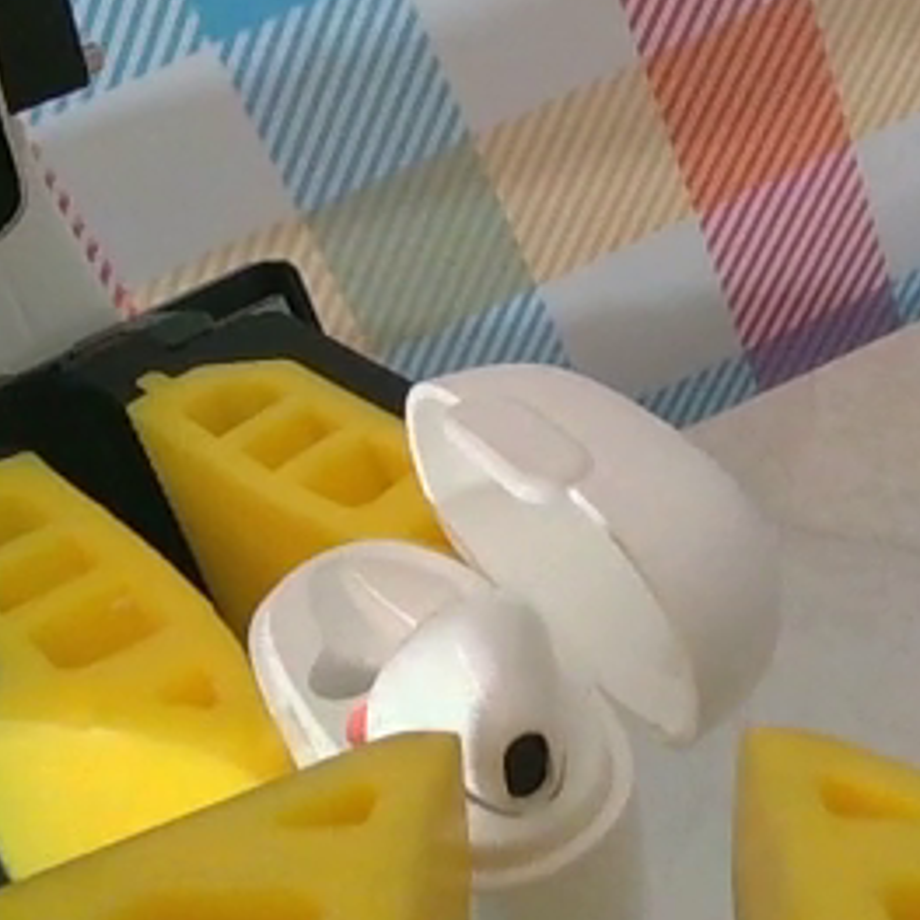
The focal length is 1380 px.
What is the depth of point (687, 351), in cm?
72.3
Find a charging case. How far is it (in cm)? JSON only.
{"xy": [578, 505], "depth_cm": 11.0}
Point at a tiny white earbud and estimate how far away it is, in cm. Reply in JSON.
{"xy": [477, 673], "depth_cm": 9.7}
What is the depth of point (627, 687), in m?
0.111
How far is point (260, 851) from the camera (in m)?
0.073
